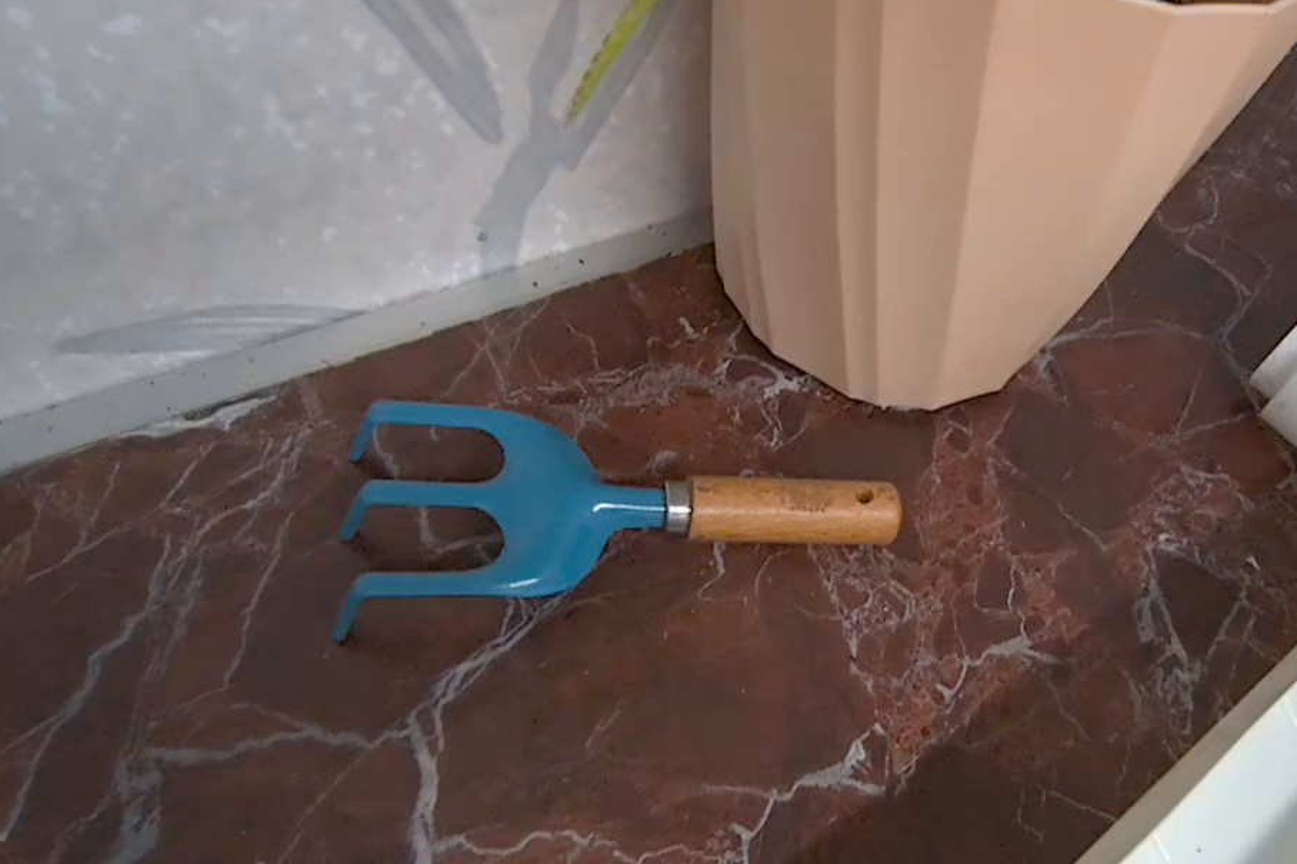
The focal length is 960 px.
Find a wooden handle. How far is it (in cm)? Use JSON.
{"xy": [740, 510], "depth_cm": 34.0}
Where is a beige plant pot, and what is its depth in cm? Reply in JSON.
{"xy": [969, 112], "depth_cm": 27.0}
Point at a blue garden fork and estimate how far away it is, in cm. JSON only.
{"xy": [549, 499], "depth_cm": 32.7}
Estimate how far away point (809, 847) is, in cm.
30.7
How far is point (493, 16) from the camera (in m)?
0.345
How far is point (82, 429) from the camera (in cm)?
33.5
